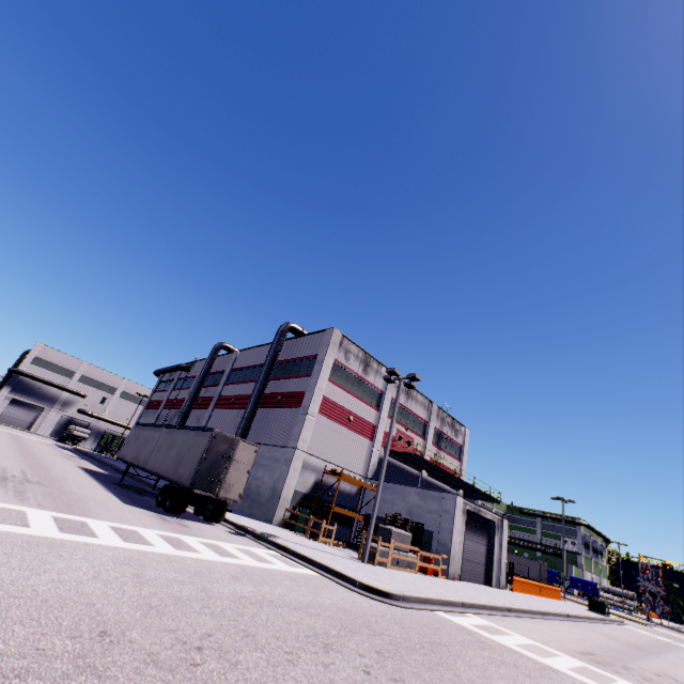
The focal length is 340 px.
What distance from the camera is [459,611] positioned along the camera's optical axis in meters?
12.7

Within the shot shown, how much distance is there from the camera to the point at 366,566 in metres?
15.4

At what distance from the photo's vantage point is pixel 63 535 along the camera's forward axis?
7.60m

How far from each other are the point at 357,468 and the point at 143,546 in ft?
69.3

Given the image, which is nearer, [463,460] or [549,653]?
[549,653]

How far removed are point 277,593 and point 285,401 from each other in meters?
20.2

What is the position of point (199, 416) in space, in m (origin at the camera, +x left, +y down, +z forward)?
(15.92, 8.29, 38.16)

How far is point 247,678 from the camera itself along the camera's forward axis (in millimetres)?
4184

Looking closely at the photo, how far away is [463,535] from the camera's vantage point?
2319 centimetres

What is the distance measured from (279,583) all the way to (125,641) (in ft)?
19.1

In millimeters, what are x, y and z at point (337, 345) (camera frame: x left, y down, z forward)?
(396, 308, 28172)

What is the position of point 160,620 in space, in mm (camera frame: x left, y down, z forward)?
(2651, 4073, 5004)

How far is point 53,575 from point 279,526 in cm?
1869

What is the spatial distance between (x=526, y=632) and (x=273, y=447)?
18.2 m

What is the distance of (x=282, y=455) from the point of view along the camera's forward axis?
24812 mm

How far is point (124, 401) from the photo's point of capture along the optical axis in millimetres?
73688

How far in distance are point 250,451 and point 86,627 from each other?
13467 millimetres

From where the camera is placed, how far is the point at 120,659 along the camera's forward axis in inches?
149

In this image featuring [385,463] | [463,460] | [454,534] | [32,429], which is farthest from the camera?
[32,429]

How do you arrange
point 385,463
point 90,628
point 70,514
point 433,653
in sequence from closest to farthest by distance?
1. point 90,628
2. point 433,653
3. point 70,514
4. point 385,463

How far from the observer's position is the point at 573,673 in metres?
8.98

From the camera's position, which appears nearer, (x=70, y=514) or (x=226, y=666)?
(x=226, y=666)

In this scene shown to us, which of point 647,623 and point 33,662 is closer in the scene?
point 33,662
